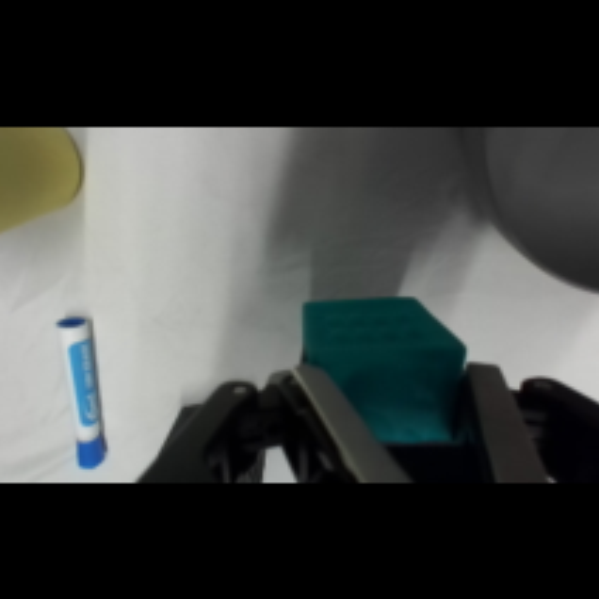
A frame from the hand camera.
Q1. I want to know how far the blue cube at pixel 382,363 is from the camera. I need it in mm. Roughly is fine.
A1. about 114 millimetres

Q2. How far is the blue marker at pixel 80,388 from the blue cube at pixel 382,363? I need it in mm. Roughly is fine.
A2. about 224 millimetres

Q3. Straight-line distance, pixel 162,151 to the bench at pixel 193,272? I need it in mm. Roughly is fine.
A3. about 73 millimetres

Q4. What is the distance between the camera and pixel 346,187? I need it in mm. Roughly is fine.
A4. about 206 millimetres

